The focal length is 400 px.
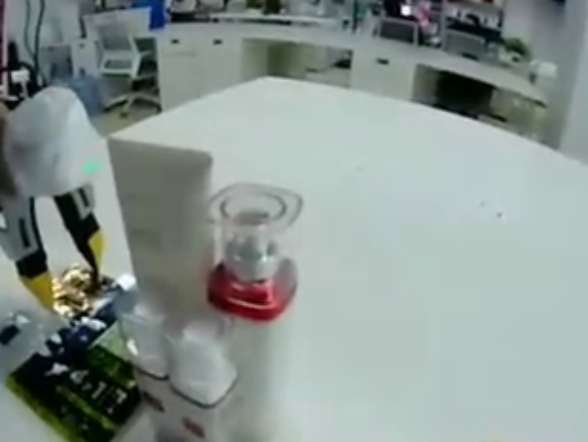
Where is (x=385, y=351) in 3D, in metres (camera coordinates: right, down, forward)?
(0.078, 0.106, 0.313)

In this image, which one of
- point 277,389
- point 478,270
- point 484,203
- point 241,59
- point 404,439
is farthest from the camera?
point 241,59

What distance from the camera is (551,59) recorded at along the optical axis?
12.786 feet

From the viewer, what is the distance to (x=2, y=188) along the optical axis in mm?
240

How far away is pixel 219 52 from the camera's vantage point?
104.24 inches

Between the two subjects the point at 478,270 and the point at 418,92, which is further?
the point at 418,92

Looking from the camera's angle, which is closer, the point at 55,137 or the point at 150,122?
the point at 55,137

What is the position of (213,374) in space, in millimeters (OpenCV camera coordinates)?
(-36, 70, 171)

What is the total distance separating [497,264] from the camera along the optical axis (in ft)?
1.426

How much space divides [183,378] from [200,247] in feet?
0.206

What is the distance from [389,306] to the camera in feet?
1.181

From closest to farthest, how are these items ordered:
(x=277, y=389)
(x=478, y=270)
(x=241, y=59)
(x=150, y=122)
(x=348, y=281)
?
(x=277, y=389)
(x=348, y=281)
(x=478, y=270)
(x=150, y=122)
(x=241, y=59)

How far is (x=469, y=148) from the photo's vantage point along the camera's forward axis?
78.2 cm

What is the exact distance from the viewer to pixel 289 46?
3.102m

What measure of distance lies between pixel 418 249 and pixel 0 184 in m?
0.417

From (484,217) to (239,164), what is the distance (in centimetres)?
37.2

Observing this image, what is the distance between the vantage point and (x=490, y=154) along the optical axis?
0.772 m

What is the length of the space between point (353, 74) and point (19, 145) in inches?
92.43

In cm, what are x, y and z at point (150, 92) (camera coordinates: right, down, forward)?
(-124.3, -120.0, 331.8)

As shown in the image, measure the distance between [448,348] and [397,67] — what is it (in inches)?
86.64

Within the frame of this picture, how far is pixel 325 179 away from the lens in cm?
58.2

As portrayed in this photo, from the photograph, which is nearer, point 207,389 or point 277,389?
point 207,389

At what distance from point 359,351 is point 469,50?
3.492m
